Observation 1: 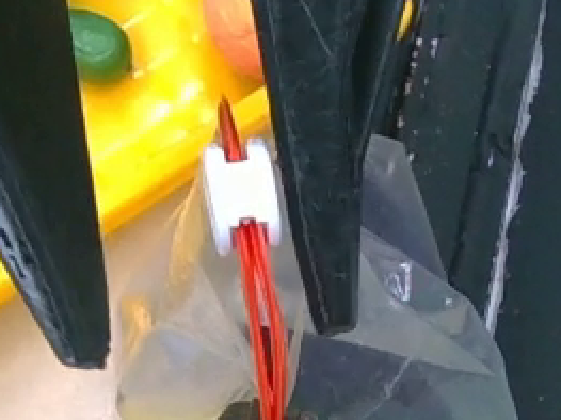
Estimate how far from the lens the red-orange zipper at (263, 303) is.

5.1 inches

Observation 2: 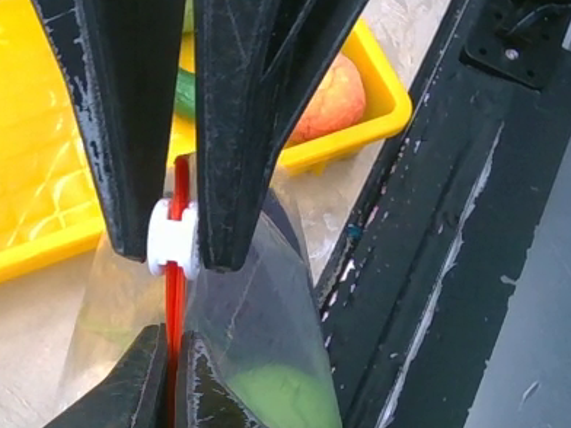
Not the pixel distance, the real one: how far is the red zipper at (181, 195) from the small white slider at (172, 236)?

0.3 inches

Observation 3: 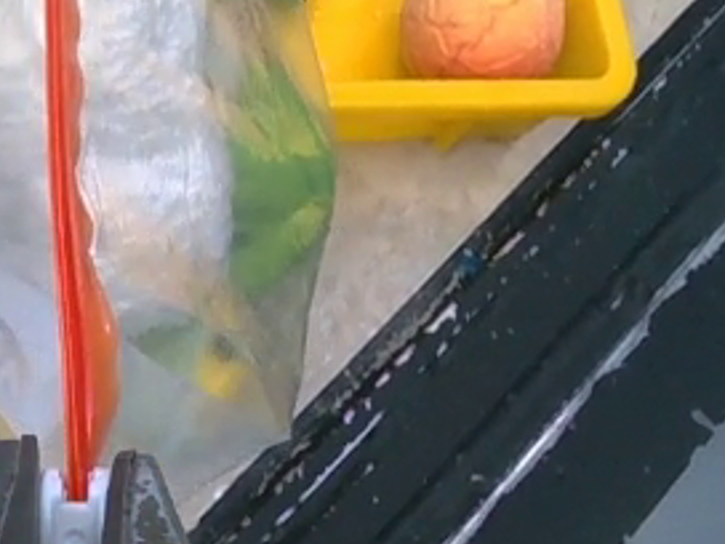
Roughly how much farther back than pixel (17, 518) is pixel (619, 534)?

13.4 inches

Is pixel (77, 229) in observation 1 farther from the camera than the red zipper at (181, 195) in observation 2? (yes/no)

Yes

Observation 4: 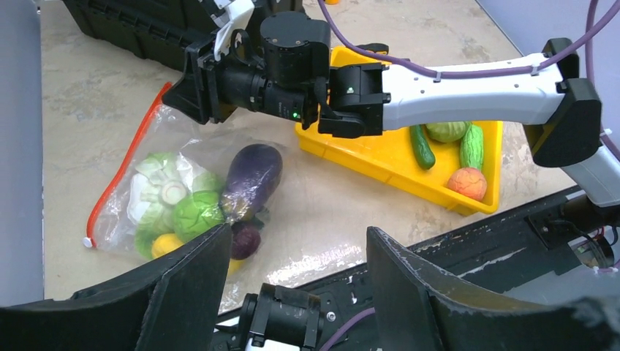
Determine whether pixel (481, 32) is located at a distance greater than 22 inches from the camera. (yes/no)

Yes

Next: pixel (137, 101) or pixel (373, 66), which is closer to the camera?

Pixel (373, 66)

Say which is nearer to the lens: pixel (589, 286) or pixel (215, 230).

Pixel (215, 230)

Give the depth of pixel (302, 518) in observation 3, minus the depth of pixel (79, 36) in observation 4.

-7.3 inches

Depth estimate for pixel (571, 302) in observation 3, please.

19.6 inches

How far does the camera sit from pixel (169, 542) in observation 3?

4.2 inches

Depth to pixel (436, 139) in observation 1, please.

18.1 inches

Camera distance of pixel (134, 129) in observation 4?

21.5 inches

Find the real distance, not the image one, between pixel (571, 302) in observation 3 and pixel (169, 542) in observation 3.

15.9 inches

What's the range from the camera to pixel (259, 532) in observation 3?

16.8 inches

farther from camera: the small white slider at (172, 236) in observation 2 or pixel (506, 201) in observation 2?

Pixel (506, 201) in observation 2

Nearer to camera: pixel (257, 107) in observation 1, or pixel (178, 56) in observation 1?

Pixel (257, 107) in observation 1

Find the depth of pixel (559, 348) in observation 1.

16.7 inches

